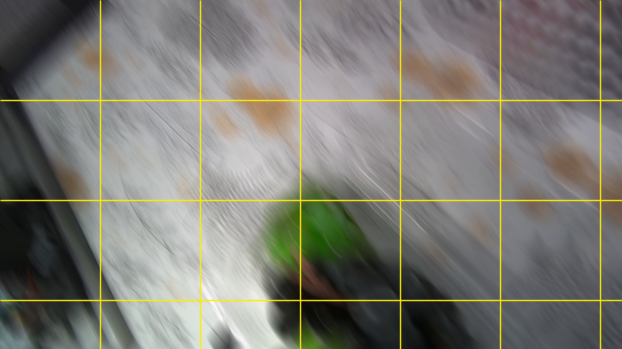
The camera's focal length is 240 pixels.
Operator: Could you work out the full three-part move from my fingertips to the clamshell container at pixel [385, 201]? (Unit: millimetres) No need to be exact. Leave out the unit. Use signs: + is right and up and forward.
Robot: [+84, +2, +125]
